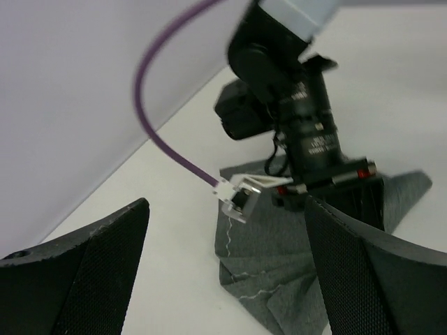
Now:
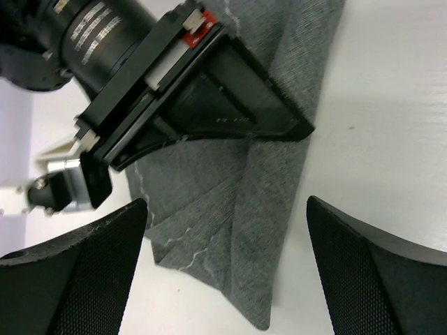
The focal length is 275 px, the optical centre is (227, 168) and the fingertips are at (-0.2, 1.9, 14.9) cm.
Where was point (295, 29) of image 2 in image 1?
[399, 196]
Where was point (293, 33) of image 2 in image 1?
[398, 197]
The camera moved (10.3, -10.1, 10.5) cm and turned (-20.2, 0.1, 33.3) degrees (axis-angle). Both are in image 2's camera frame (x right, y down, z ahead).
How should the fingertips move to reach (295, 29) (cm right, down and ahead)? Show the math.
In image 1: (399, 196)
Lens distortion: small
Without the rotation = (399, 196) rotated by (20.2, -0.1, -33.3) degrees = (371, -8)
Disparity in x = 371 - 295 = 76 px
Pixels from centre = 371 - 227 = 144 px
Depth = (focal length × move right - pixels from centre × move ahead) / disparity = (275 × 10.3 - 144 × 10.5) / 76 = (2832.5 - 1512) / 76 = 1320.5 / 76 = 17.4 cm
Right of the camera = (x - centre x) × depth / focal length = (295 - 227) × 17.4 / 275 = 4.3 cm
Down from the camera = (y - centre y) × depth / focal length = (29 - 168) × 17.4 / 275 = -8.8 cm
From the fingertips = (right, down, depth) - fingertips = (4.3, -8.8, 17.4) - (-0.2, 1.9, 14.9) = (4.5, -10.7, 2.5) cm
Between the fingers? no
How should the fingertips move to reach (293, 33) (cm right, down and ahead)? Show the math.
In image 1: (398, 197)
Lens distortion: small
Without the rotation = (398, 197) rotated by (20.2, -0.1, -33.3) degrees = (371, -6)
Disparity in x = 371 - 293 = 78 px
Pixels from centre = 371 - 227 = 144 px
Depth = (focal length × move right - pixels from centre × move ahead) / disparity = (275 × 10.3 - 144 × 10.5) / 78 = (2832.5 - 1512) / 78 = 1320.5 / 78 = 16.9 cm
Right of the camera = (x - centre x) × depth / focal length = (293 - 227) × 16.9 / 275 = 4.1 cm
Down from the camera = (y - centre y) × depth / focal length = (33 - 168) × 16.9 / 275 = -8.3 cm
From the fingertips = (right, down, depth) - fingertips = (4.1, -8.3, 16.9) - (-0.2, 1.9, 14.9) = (4.3, -10.2, 2.0) cm
Between the fingers? no
